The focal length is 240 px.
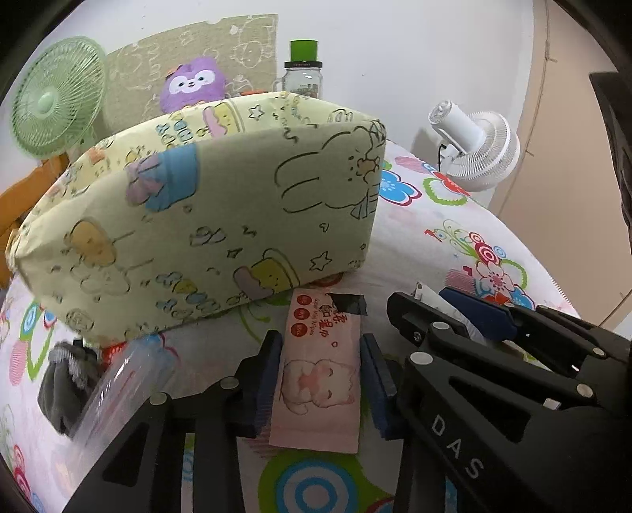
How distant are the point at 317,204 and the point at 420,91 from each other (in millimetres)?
739

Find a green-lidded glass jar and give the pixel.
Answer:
[303,75]

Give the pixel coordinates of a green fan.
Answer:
(55,98)

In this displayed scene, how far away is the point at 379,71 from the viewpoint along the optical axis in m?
0.458

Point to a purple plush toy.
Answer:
(193,83)

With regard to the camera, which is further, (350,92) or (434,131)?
(434,131)

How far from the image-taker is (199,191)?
7.4cm

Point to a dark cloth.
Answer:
(67, 386)

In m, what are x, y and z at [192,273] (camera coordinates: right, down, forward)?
(-0.056, -0.001, 0.099)

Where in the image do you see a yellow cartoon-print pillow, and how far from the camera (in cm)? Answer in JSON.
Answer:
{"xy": [205, 221], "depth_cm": 8.4}

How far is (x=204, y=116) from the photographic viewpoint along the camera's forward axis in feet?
0.519

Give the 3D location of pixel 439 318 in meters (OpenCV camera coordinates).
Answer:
(0.051, 0.018, 0.092)

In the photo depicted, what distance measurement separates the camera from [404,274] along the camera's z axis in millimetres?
163

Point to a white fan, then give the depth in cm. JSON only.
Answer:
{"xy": [478, 146], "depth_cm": 49.5}

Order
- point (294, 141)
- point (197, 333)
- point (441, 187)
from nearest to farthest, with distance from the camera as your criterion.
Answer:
point (294, 141) → point (197, 333) → point (441, 187)

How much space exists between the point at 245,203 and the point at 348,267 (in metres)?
0.080

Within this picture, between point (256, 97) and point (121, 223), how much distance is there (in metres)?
0.175

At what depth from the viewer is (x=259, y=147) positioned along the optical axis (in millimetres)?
73

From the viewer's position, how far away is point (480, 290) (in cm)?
15.4

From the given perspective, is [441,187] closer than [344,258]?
No

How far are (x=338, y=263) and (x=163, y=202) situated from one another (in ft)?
0.327

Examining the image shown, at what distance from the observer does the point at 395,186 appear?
250mm

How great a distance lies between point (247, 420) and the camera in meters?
0.065
